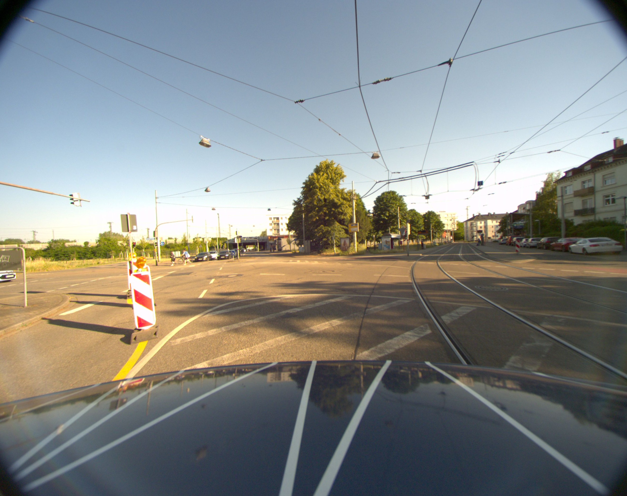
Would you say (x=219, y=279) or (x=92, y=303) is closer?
(x=92, y=303)

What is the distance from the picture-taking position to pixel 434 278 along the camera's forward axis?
9.60 m

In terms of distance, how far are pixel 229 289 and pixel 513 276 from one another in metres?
12.0

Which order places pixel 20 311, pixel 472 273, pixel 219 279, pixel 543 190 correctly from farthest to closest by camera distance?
pixel 543 190 > pixel 219 279 > pixel 472 273 > pixel 20 311

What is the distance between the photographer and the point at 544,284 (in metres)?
7.64

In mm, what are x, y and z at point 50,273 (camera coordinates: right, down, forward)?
(-27244, 2373, 22728)

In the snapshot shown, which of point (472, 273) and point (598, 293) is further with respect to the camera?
point (472, 273)

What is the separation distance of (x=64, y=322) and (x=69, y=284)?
10.9 m

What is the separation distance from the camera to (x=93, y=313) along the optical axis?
644cm

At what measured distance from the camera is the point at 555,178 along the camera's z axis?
5173 cm

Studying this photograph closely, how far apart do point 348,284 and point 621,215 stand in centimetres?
5509

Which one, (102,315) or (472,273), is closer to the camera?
(102,315)

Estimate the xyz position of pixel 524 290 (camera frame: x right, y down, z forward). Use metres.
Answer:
(6.44, 1.24, 6.76)

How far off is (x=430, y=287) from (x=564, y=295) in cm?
329

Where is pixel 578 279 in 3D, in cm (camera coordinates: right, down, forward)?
(969, 106, 808)

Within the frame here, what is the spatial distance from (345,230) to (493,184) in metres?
26.4

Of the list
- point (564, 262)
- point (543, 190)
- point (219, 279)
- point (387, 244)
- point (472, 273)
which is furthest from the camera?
point (543, 190)

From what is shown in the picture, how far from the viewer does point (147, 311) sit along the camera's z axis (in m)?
4.07

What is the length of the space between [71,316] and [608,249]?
3099 cm

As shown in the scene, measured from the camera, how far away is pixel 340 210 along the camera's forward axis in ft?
111

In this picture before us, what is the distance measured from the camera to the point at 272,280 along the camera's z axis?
1076 cm

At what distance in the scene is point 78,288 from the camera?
11774mm

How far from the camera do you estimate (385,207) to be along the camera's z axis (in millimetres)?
48378
